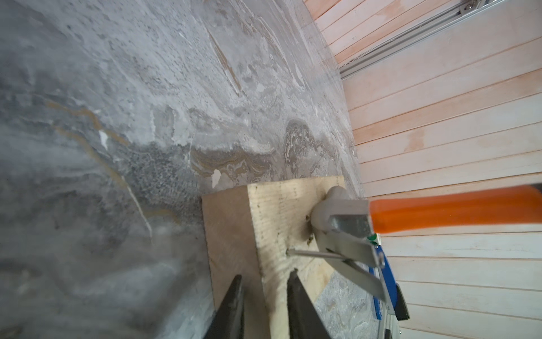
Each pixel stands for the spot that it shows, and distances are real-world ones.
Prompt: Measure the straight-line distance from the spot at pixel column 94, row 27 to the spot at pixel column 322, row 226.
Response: It comes to 15.3 cm.

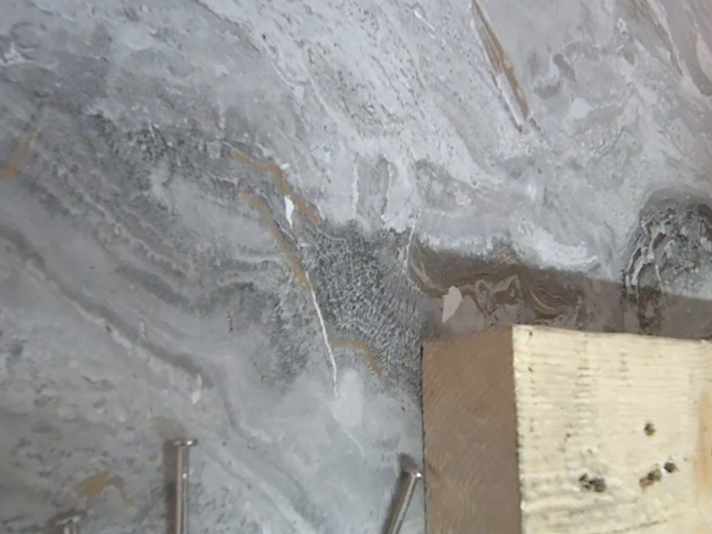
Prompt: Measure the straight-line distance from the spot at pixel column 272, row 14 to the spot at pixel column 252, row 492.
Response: It comes to 12.2 cm.

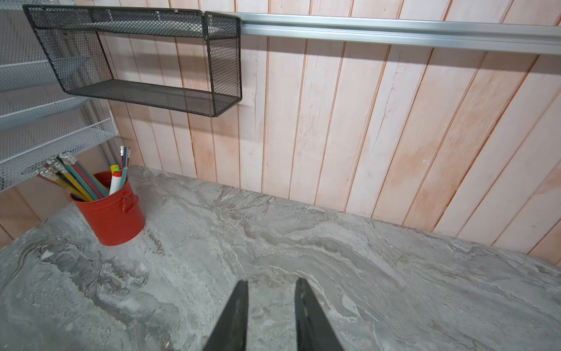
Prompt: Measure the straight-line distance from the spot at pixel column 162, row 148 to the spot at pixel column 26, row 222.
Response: It comes to 34.1 cm.

